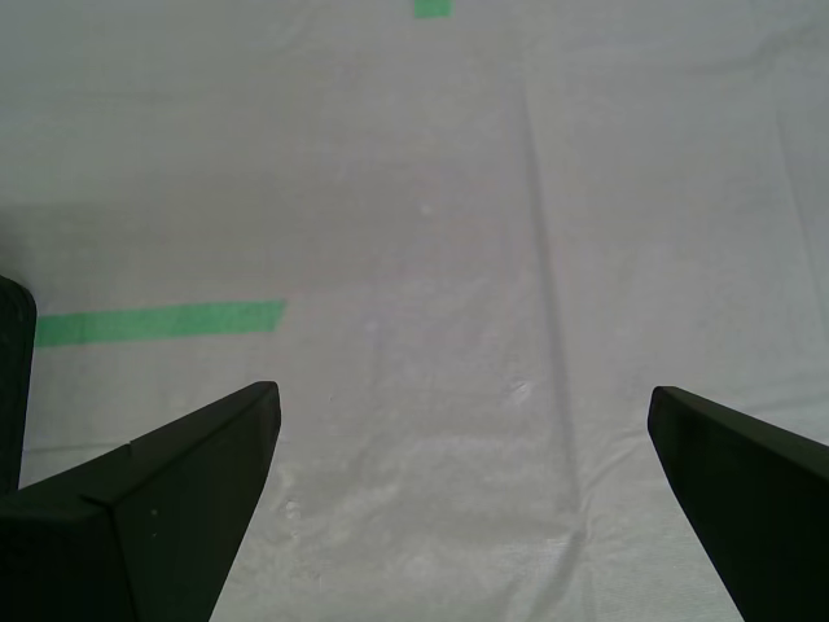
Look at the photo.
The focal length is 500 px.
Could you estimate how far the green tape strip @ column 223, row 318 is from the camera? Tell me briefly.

About 30cm.

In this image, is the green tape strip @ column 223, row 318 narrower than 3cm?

Yes

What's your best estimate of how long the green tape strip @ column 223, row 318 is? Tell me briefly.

14cm or so.

